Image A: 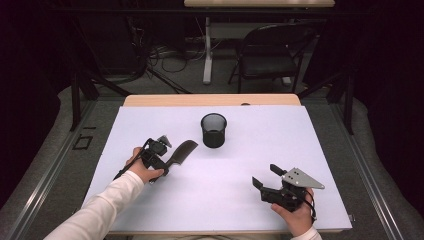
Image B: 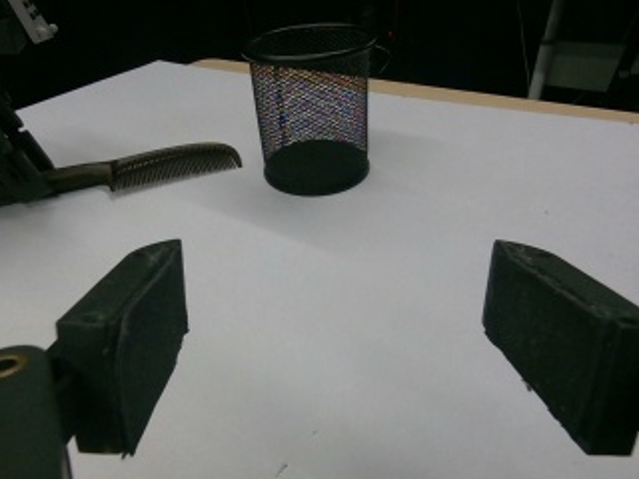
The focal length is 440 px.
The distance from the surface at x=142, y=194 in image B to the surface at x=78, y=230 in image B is 5.5 cm.
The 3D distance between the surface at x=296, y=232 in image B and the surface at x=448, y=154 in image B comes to 15.2 cm.
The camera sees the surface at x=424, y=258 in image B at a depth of 25.6 cm.
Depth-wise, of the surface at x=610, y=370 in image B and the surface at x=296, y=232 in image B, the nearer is the surface at x=610, y=370 in image B.
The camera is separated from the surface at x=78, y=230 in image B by 29.7 cm.
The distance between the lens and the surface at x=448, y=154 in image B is 35.4 cm.
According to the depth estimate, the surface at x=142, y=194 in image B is 33.2 cm from the camera.
